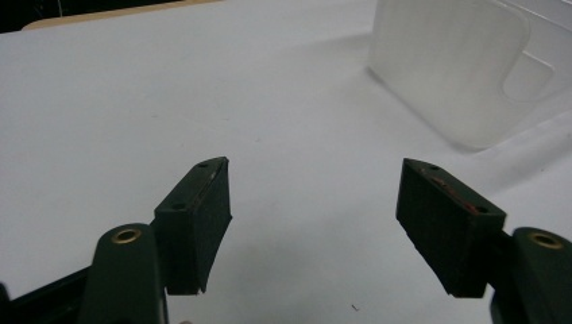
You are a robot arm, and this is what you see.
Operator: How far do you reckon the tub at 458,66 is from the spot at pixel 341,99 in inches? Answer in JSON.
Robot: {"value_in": 3.3}
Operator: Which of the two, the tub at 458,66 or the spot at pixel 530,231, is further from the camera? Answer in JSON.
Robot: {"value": "tub at 458,66"}
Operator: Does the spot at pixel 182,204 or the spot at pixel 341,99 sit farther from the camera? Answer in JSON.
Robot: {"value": "spot at pixel 341,99"}
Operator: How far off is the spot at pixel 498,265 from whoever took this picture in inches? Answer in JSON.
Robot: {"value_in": 2.6}
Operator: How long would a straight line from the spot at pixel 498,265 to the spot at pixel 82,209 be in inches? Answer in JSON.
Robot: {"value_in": 7.6}
